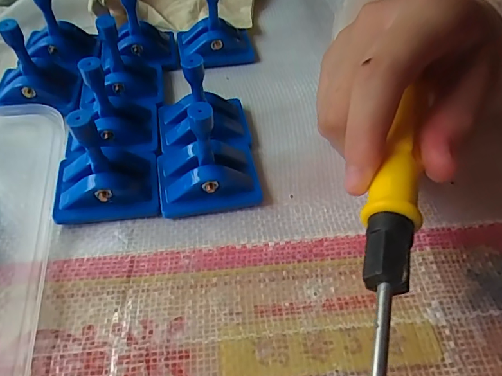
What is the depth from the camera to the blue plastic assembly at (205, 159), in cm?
17.5
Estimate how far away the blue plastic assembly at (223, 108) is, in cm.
19.6
